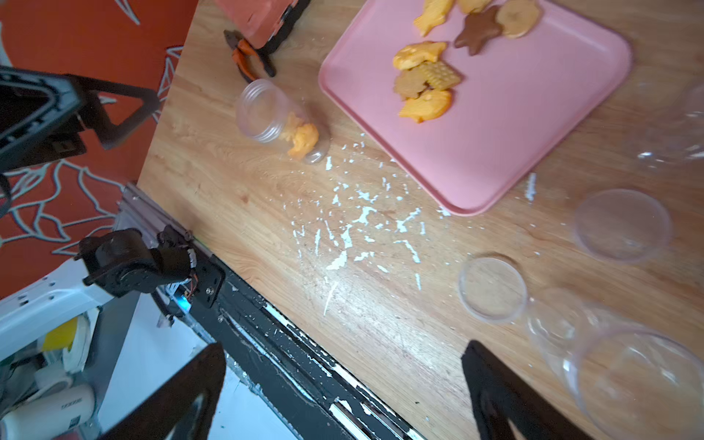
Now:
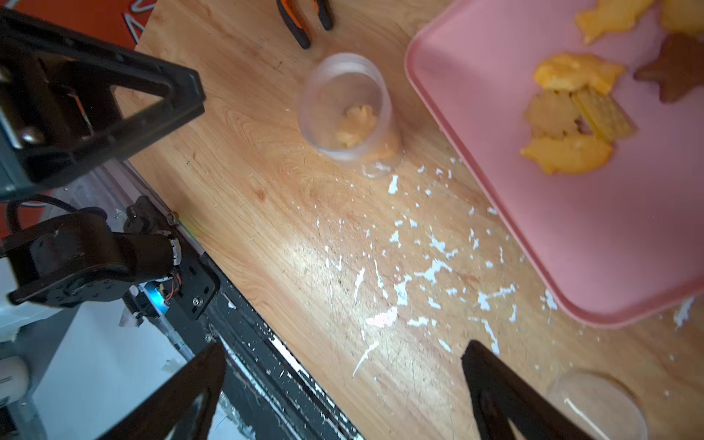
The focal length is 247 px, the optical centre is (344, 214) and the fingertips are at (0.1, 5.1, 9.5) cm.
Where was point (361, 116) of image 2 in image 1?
[288, 120]
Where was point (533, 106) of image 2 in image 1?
[398, 83]
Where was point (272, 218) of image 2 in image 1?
[255, 213]
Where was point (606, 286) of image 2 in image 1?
[474, 186]
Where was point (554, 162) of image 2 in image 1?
[417, 113]
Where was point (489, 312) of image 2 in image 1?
[406, 233]
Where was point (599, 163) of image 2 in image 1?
[445, 105]
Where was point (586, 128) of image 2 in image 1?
[432, 86]
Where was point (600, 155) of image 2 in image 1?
[442, 99]
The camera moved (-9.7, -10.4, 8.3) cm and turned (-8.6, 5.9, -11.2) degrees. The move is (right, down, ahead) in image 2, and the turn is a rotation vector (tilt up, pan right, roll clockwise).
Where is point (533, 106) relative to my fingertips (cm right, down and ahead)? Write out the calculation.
In image 1: (398, 83)
Lens distortion: small
With the camera's turn undone = (398, 83) rotated by (8.6, -5.9, 11.2) degrees = (405, 47)
Shift in x = 405 - 533 = -128 px
Pixels from centre = 405 - 344 = 61 px
Depth = (focal length * move right - pixels from centre * move ahead) / shift = (247 * (-9.7) - 61 * 8.3) / (-128) = (-2395.9 - 506.3) / (-128) = -2902.2 / (-128) = 22.7 cm
Right of the camera ~ 17.5 cm
Down from the camera ~ -9.3 cm
Offset = (right, down, depth) - fingertips = (17.5, -9.3, 22.7) - (0.1, 5.1, 9.5) = (17.4, -14.4, 13.2) cm
If I closed now, would that point be between the fingertips? no
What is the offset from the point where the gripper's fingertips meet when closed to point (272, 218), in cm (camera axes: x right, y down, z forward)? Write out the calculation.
In image 1: (255, 213)
Lens distortion: small
With the camera's turn undone = (255, 213) rotated by (8.6, -5.9, 11.2) degrees = (229, 154)
Shift in y = 154 - 218 = -64 px
Pixels from centre = 154 - 214 = -60 px
Depth = (focal length * move down - pixels from centre * move ahead) / shift = (247 * (-10.4) - (-60) * 8.3) / (-64) = (-2568.8 - (-498)) / (-64) = -2070.8 / (-64) = 32.4 cm
Right of the camera = (x - centre x) * depth / focal length = (272 - 344) * 32.4 / 247 = -9.4 cm
Down from the camera = (y - centre y) * depth / focal length = (218 - 214) * 32.4 / 247 = 0.5 cm
Offset = (right, down, depth) - fingertips = (-9.4, 0.5, 32.4) - (0.1, 5.1, 9.5) = (-9.5, -4.6, 22.9) cm
If I closed now, would that point be between the fingertips? no
